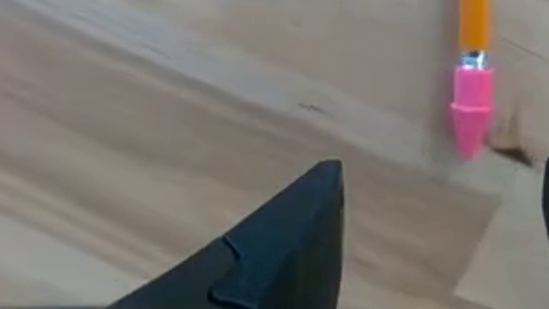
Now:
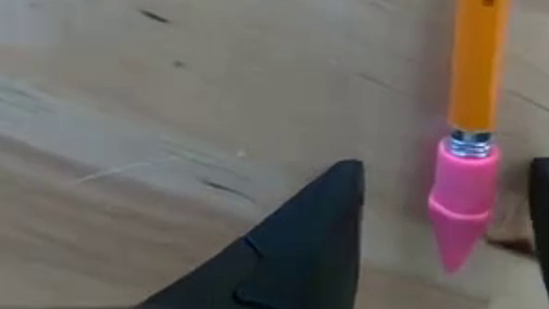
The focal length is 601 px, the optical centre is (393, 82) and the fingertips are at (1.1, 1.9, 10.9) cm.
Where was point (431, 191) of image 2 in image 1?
[451, 101]
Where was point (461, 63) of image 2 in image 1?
[464, 7]
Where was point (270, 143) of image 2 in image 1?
[349, 77]
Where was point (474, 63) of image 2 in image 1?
[472, 6]
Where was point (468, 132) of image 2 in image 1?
[471, 50]
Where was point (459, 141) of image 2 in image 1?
[467, 58]
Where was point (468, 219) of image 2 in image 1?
[476, 110]
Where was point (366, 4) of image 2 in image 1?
out of view
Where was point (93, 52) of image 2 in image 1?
[249, 17]
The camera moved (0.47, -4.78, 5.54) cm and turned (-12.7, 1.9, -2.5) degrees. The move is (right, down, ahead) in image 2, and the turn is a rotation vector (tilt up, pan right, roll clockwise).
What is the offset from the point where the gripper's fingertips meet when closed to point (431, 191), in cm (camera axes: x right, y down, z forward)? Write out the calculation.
In image 1: (451, 101)
Lens distortion: small
Without the rotation = (451, 101) rotated by (12.7, -1.9, 2.5) degrees = (434, -31)
Shift in y = -31 − 191 = -222 px
Pixels from centre = -31 − 82 = -113 px
Depth = (focal length × move down − pixels from centre × move ahead) ÷ shift = (601 × (-4.78) − (-113) × 5.54) ÷ (-222) = (-2872.78 − (-626.02)) ÷ (-222) = -2246.76 ÷ (-222) = 10.1 cm
Right of the camera = (x − centre x) × depth ÷ focal length = (431 − 393) × 10.1 ÷ 601 = 0.6 cm
Down from the camera = (y − centre y) × depth ÷ focal length = (191 − 82) × 10.1 ÷ 601 = 1.8 cm
From the fingertips = (right, down, depth) − fingertips = (0.6, 1.8, 10.1) − (1.1, 1.9, 10.9) = (-0.5, -0.1, -0.8) cm
If I closed now, would that point be between the fingertips? yes
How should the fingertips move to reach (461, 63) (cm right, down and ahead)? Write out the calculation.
In image 1: (464, 7)
Lens distortion: small
Without the rotation = (464, 7) rotated by (12.7, -1.9, 2.5) degrees = (453, -131)
Shift in y = -131 − 63 = -194 px
Pixels from centre = -131 − 82 = -213 px
Depth = (focal length × move down − pixels from centre × move ahead) ÷ shift = (601 × (-4.78) − (-213) × 5.54) ÷ (-194) = (-2872.78 − (-1180.02)) ÷ (-194) = -1692.76 ÷ (-194) = 8.7 cm
Right of the camera = (x − centre x) × depth ÷ focal length = (461 − 393) × 8.7 ÷ 601 = 1.0 cm
Down from the camera = (y − centre y) × depth ÷ focal length = (63 − 82) × 8.7 ÷ 601 = -0.3 cm
From the fingertips = (right, down, depth) − fingertips = (1.0, -0.3, 8.7) − (1.1, 1.9, 10.9) = (-0.1, -2.2, -2.2) cm
If I closed now, would that point be between the fingertips? no
